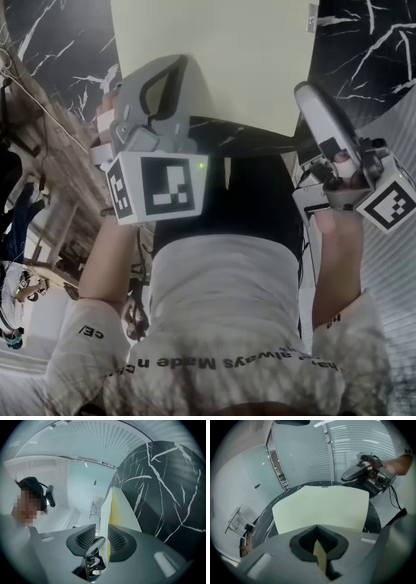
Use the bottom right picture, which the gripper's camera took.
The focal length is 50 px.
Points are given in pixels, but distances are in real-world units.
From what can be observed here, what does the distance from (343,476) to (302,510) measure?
0.519 ft

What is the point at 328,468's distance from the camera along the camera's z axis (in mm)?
430

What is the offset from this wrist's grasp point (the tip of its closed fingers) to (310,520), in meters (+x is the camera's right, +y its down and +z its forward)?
(-0.017, 0.000, 0.018)

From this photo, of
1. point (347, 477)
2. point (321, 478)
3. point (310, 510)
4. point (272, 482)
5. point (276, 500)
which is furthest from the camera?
point (272, 482)

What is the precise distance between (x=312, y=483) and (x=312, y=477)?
0.518 feet

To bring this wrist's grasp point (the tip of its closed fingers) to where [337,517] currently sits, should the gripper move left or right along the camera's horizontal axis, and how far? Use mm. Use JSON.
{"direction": "right", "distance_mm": 55}

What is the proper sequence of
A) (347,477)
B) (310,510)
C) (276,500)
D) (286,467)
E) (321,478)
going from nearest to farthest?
(347,477)
(310,510)
(276,500)
(321,478)
(286,467)

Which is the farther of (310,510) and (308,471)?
(308,471)

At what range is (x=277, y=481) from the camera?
1511 mm

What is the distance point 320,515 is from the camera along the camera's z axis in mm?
132

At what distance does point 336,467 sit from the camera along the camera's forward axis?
1.246ft

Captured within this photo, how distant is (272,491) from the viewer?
1.43 meters

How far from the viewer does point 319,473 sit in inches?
20.82

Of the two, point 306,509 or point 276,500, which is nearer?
point 306,509

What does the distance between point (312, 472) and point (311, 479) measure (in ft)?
0.38

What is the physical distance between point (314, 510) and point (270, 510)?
1.232ft

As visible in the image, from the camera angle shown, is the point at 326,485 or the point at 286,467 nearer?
the point at 326,485

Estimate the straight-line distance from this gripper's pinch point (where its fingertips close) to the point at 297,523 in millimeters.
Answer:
59

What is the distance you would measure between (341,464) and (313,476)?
0.37m

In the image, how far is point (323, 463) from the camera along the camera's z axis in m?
0.42

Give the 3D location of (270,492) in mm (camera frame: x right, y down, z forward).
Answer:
(-1578, -334, 1394)

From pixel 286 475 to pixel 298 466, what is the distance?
0.55 meters

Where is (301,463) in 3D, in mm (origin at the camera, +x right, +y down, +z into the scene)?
(-181, -534, 558)

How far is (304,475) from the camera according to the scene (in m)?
0.68

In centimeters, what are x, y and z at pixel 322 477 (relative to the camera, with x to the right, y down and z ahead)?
(9.3, -29.2, 54.2)

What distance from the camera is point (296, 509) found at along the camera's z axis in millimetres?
157
